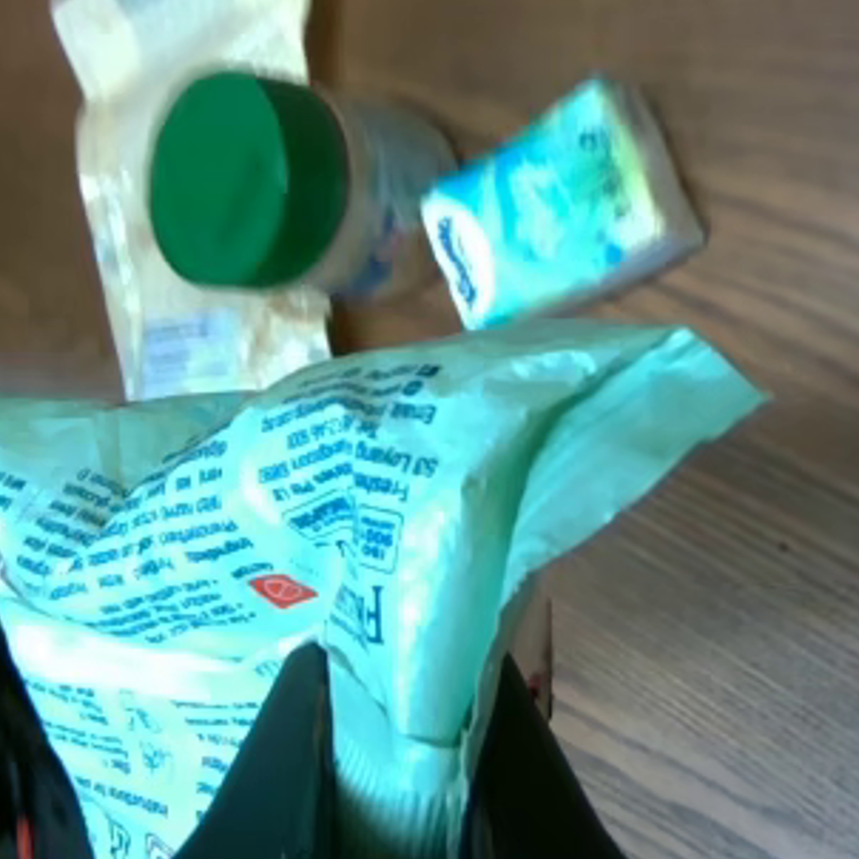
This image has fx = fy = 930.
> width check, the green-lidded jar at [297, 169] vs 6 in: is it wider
No
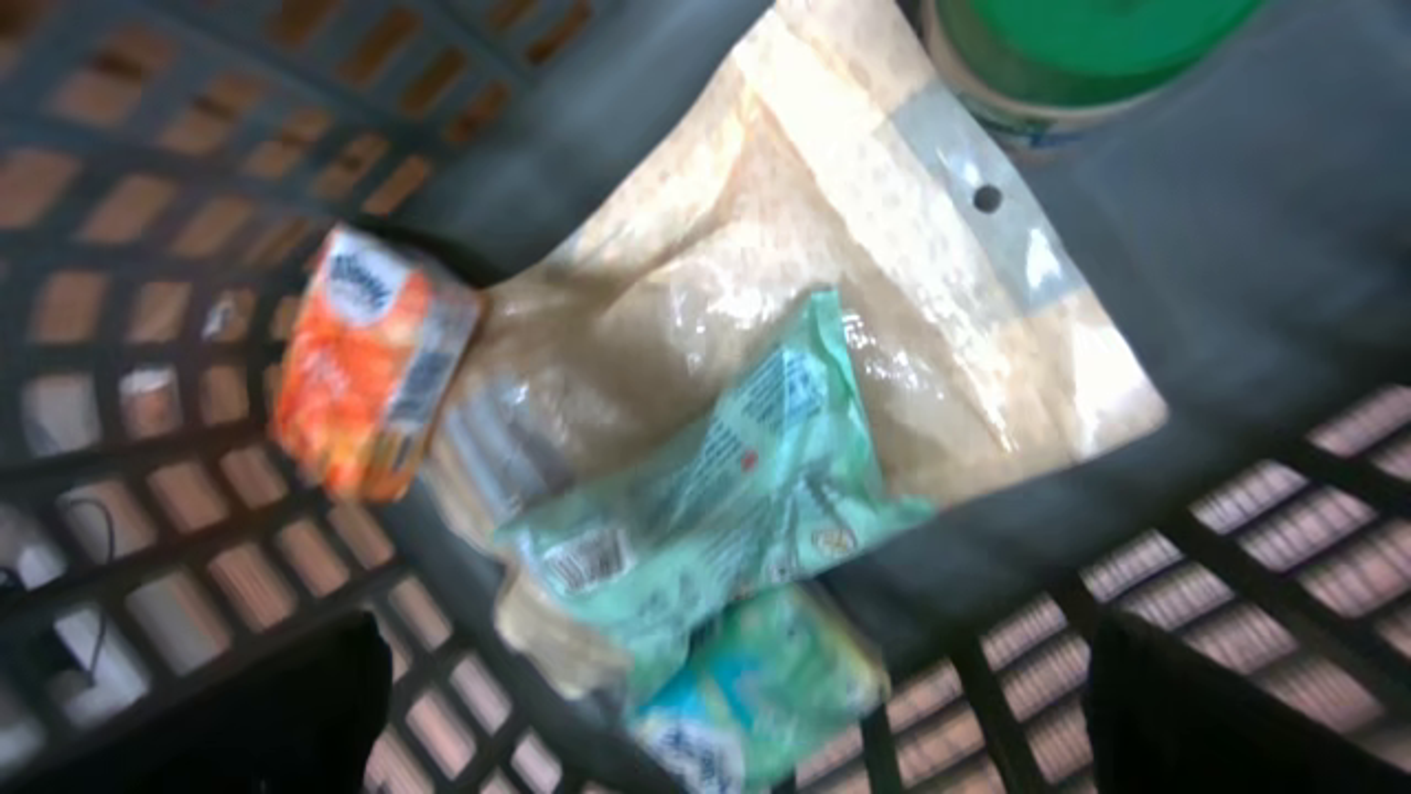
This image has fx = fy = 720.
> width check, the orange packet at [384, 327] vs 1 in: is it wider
Yes
